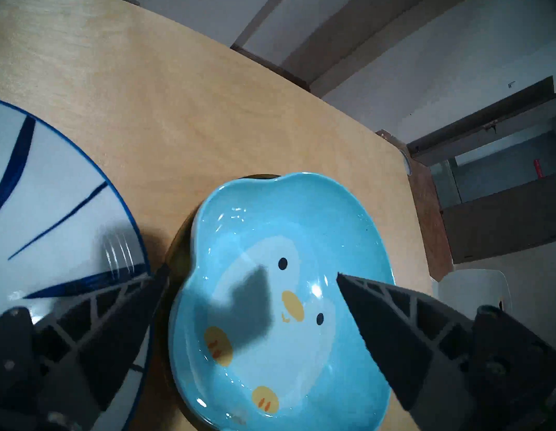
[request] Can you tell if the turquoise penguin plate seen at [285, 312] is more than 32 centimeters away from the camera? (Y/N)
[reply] N.
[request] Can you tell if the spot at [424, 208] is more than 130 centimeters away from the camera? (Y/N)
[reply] Y.
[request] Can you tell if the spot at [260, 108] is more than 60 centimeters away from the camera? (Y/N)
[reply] N.
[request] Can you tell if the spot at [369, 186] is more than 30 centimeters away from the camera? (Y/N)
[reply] Y.
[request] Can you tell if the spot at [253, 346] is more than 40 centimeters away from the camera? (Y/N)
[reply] N.
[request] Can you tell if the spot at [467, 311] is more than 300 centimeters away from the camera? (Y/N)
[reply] N.
